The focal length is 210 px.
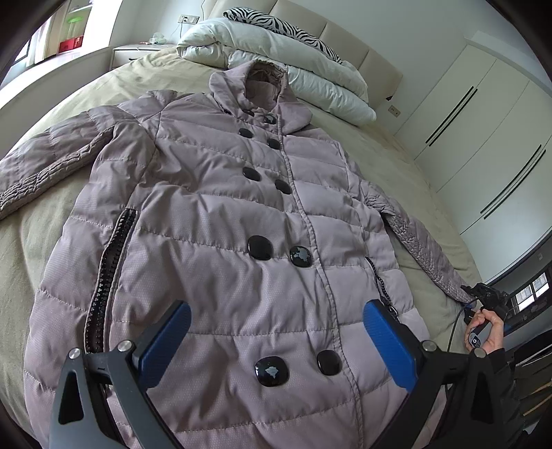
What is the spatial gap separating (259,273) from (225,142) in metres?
0.196

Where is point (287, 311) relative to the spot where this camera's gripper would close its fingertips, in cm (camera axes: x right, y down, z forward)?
(1.0, 2.6, 4.2)

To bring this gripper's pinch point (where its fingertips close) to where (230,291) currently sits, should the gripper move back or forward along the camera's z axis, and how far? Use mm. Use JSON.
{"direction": "forward", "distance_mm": 34}

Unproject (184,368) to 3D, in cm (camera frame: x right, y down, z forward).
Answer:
(-6.0, 8.6, 11.3)

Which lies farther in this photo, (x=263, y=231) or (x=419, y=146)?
(x=419, y=146)

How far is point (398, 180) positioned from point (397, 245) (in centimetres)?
43.1

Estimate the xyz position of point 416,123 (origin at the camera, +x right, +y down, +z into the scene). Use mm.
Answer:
(1528, -1247, 1649)

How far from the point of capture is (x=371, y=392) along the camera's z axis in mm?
153

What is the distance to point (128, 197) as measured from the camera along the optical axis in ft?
0.516

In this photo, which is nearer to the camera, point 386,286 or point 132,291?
point 132,291

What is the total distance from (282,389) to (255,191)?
0.672ft

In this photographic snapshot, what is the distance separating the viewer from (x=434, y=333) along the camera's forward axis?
0.294m

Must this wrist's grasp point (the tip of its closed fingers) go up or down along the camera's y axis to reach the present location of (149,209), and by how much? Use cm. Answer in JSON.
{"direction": "up", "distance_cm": 6.1}

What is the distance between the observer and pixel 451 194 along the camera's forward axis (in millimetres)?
1372

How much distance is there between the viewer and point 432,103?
139.3cm

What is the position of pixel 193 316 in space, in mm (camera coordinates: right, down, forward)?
(-60, 57, 141)

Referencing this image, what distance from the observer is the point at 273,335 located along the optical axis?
0.159 m

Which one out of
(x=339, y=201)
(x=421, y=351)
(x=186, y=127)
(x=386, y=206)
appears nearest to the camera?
(x=421, y=351)

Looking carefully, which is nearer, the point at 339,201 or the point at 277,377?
the point at 277,377

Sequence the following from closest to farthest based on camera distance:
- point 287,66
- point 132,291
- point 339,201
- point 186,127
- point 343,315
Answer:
1. point 132,291
2. point 343,315
3. point 186,127
4. point 339,201
5. point 287,66

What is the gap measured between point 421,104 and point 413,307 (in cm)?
243.6

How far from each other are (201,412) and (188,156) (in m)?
0.249

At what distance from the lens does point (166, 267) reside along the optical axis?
14.4cm

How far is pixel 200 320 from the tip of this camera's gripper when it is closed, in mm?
62

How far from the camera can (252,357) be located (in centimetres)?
14.3

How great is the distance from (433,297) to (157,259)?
49.4 centimetres

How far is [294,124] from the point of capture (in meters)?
0.398
